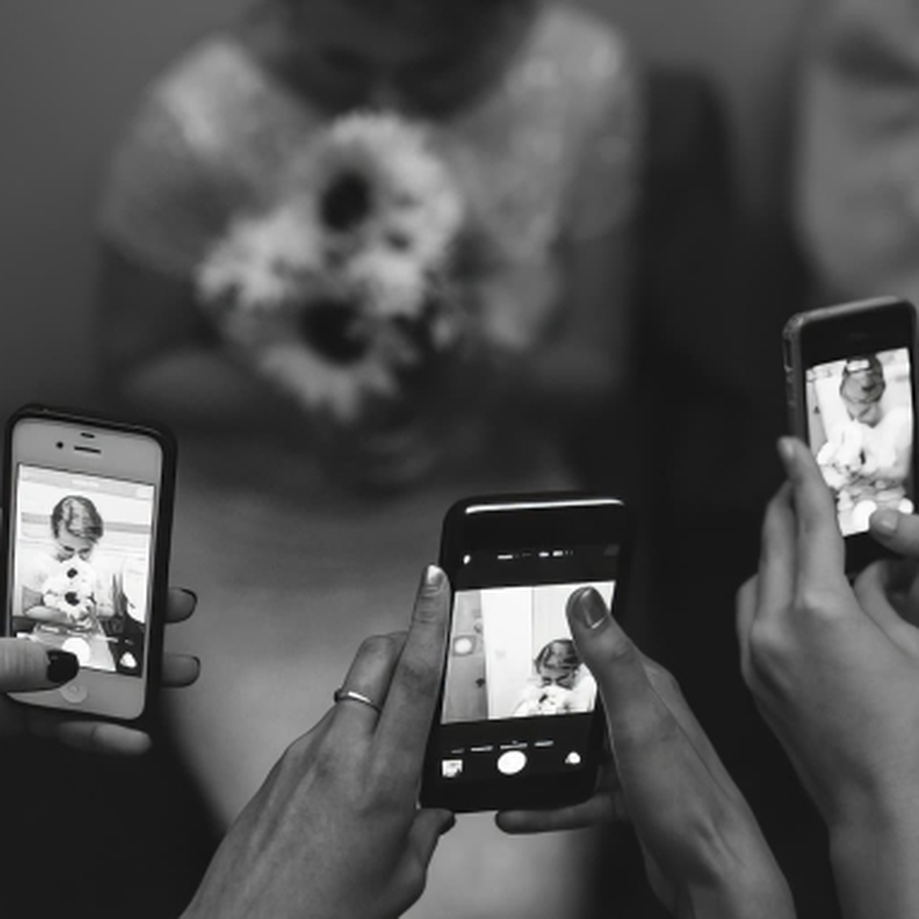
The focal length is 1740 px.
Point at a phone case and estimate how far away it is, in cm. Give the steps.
Pixel: (600, 715)
Edge pixels: (494, 809), (554, 491)
Size in the image = sqrt((554 - 494)^2 + (809 - 491)^2) = 324 px
Actual size: about 11.6 cm
Distance = focal length * actual size / size in the image = 1740 * 11.6 / 324 = 62.3 cm
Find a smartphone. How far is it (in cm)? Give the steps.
Pixel: (520, 650)
Edge pixels: (499, 809), (544, 494)
Size in the image = sqrt((544 - 499)^2 + (809 - 494)^2) = 318 px
Actual size: about 11.9 cm
Distance = focal length * actual size / size in the image = 1740 * 11.9 / 318 = 65.1 cm
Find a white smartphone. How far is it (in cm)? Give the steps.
Pixel: (90, 552)
Edge pixels: (78, 412), (104, 715)
Size in the image = sqrt((104 - 78)^2 + (715 - 412)^2) = 304 px
Actual size: about 11.8 cm
Distance = focal length * actual size / size in the image = 1740 * 11.8 / 304 = 67.5 cm
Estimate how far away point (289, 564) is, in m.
0.89
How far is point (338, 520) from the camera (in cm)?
92.3
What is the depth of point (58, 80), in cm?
95.9
